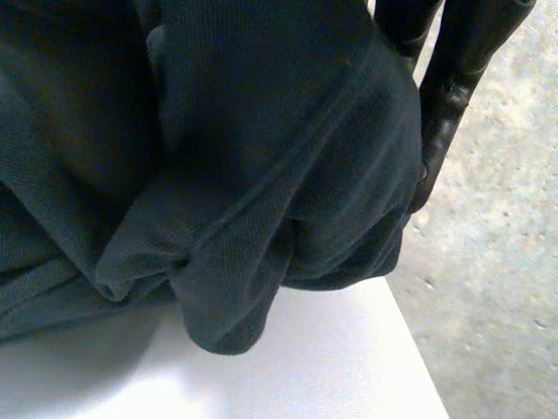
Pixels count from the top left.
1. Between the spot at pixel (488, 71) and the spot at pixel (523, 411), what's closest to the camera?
The spot at pixel (488, 71)
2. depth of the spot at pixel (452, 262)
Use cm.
53.0 cm
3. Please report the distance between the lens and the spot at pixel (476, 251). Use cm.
52.2 cm
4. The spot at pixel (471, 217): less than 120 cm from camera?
Yes
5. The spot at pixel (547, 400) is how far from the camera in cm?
58.9 cm
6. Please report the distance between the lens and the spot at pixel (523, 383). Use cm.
58.2 cm
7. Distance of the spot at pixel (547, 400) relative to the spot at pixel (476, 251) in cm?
27.3 cm
